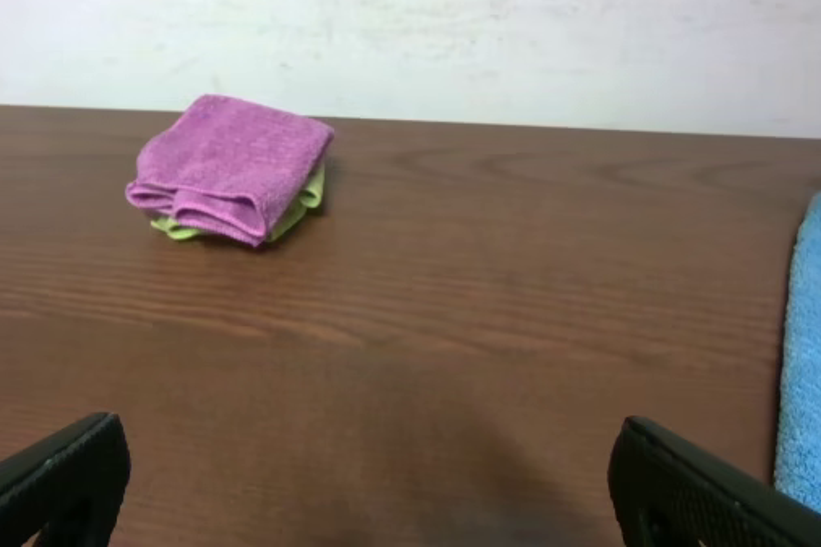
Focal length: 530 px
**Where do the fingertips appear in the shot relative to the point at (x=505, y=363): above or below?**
below

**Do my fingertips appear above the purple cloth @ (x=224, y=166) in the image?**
no

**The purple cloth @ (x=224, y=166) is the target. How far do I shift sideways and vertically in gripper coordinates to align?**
106 mm left, 42 mm down

